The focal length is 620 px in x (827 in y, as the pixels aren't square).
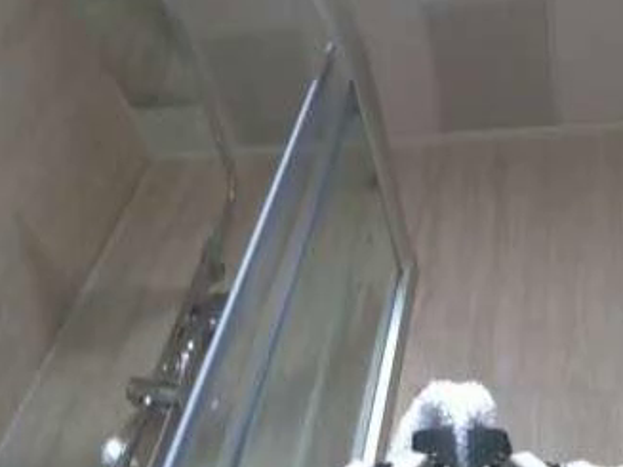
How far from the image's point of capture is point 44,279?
5.190 ft

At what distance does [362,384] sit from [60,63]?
39.33 inches

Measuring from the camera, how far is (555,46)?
52.60 inches

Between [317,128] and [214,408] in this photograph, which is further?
[317,128]

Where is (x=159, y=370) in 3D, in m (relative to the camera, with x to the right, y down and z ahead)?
(-0.321, 0.223, 1.420)

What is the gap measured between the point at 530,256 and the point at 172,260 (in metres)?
0.886

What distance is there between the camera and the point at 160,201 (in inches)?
70.41

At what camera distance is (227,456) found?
74.2 centimetres

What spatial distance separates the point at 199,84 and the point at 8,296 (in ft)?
1.787

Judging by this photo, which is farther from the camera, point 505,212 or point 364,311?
point 505,212

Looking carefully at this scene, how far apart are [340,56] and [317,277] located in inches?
11.83

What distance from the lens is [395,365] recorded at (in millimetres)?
1205

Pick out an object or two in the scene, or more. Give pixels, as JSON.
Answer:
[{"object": "towel", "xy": [456, 416]}]

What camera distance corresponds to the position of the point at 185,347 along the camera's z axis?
4.704 feet

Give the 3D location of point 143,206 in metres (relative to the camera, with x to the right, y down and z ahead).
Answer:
(-0.443, -0.054, 1.796)

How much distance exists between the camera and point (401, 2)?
1.413m

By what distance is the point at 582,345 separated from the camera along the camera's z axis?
111.4 cm
